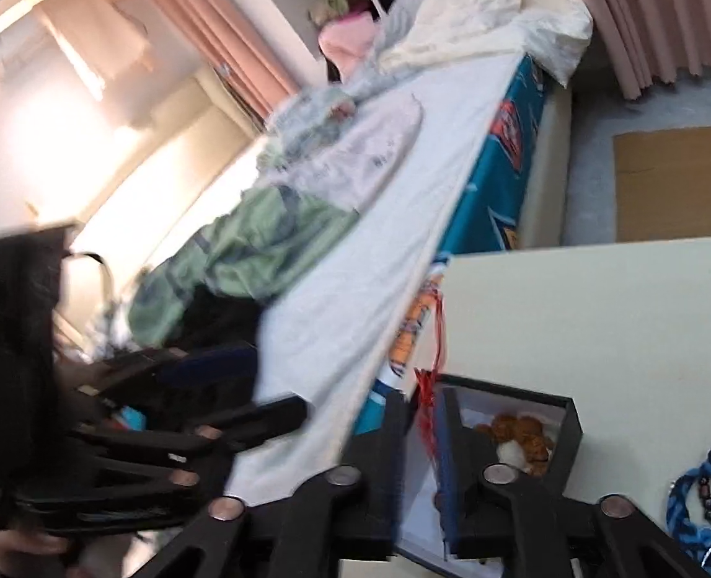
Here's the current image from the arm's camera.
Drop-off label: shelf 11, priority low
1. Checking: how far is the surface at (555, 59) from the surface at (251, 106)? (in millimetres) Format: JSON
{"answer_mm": 1953}
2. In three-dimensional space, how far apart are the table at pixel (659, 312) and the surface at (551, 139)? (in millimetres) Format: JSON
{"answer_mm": 734}
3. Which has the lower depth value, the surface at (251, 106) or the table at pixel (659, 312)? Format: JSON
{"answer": "table at pixel (659, 312)"}
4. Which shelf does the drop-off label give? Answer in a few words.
Shelf 11
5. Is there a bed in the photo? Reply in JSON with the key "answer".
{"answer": "yes"}
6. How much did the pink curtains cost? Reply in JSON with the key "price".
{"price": "can't tell from the photo"}
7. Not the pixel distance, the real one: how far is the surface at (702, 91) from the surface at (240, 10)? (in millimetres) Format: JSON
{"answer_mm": 2353}
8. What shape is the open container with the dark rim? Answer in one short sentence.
The open container is rectangular.
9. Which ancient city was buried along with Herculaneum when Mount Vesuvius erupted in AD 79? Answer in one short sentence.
Pompeii was buried along with Herculaneum by that eruption.
